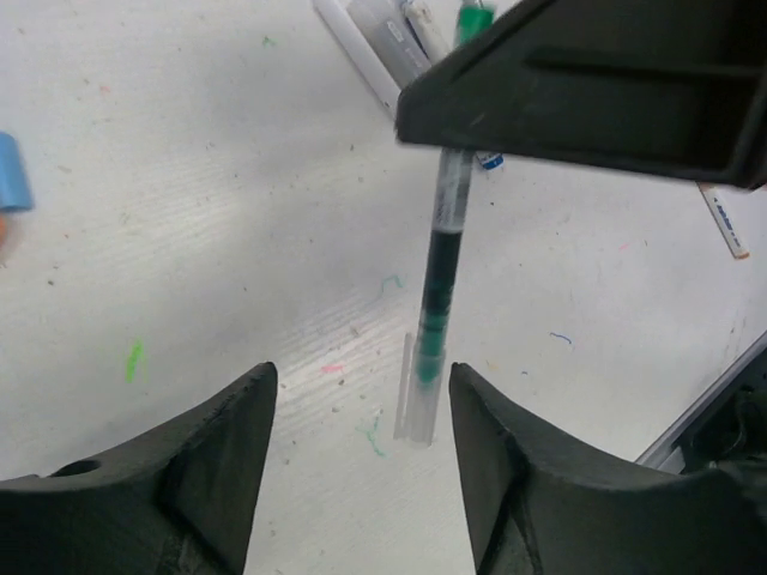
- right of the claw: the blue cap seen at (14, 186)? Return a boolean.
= False
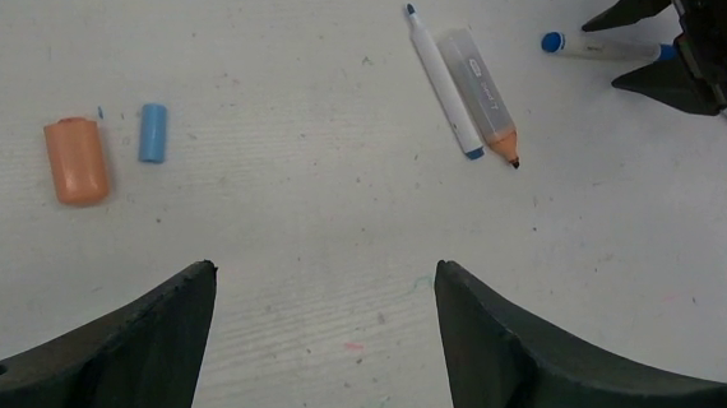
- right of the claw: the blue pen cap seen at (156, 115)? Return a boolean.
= False
